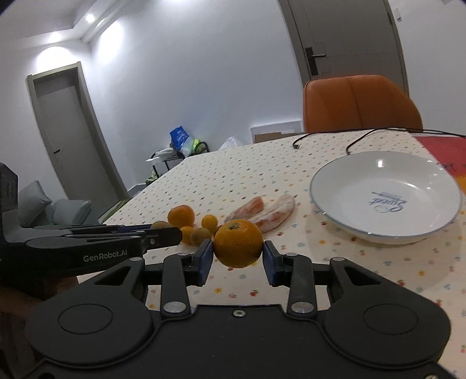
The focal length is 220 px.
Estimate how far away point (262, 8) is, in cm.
128.2
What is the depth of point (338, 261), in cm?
8.7
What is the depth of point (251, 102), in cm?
176.4
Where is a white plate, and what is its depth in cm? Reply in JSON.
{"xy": [392, 198], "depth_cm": 24.3}
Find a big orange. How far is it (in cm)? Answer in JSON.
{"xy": [238, 240], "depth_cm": 13.5}
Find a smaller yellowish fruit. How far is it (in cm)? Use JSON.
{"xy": [196, 236], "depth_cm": 27.7}
